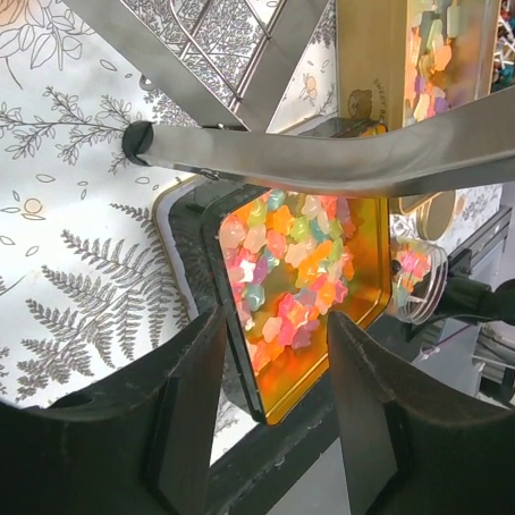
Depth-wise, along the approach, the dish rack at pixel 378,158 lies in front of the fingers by 0.028 m.
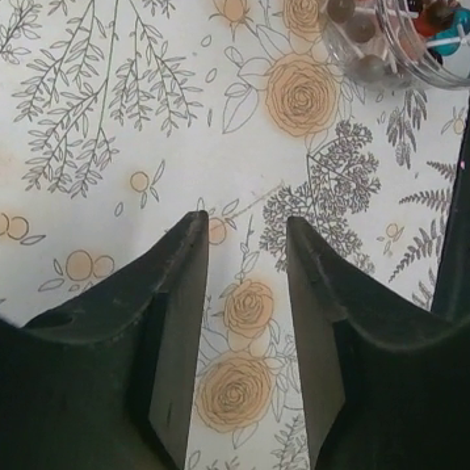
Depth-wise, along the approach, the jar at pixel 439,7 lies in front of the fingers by 0.138 m.
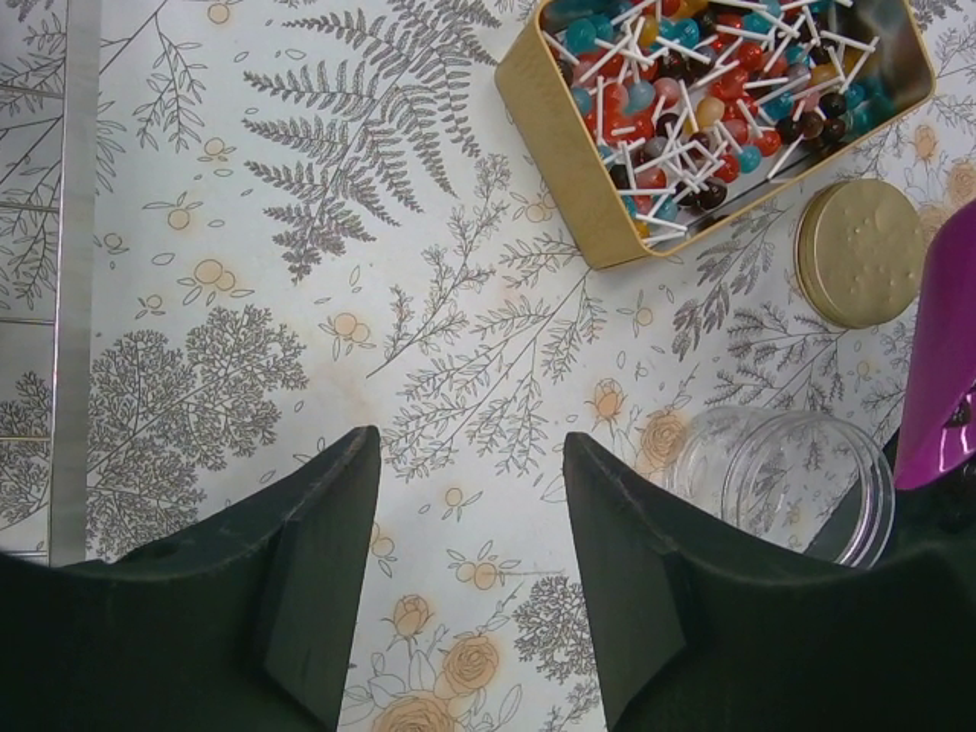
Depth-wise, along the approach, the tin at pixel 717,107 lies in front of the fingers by 0.208 m.
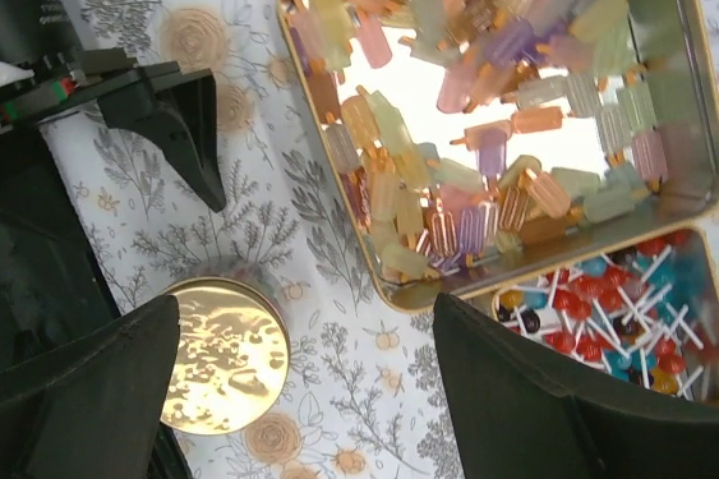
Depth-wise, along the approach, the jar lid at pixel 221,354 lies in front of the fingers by 0.040 m.
